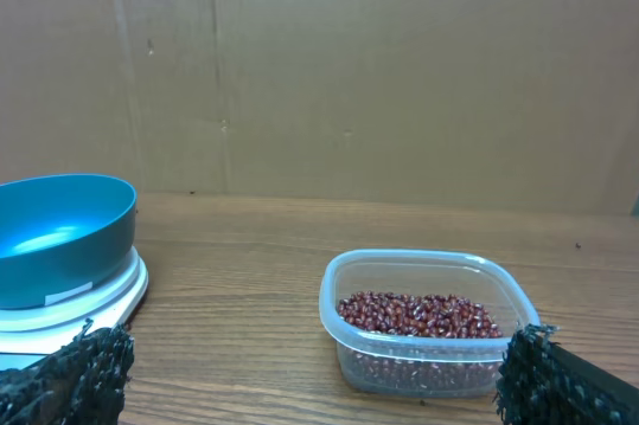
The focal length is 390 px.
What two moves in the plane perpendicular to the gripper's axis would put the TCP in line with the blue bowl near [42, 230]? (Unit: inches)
Move 11.7 inches to the left and 4.5 inches down.
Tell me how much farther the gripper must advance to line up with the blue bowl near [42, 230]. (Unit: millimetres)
284 millimetres or so.
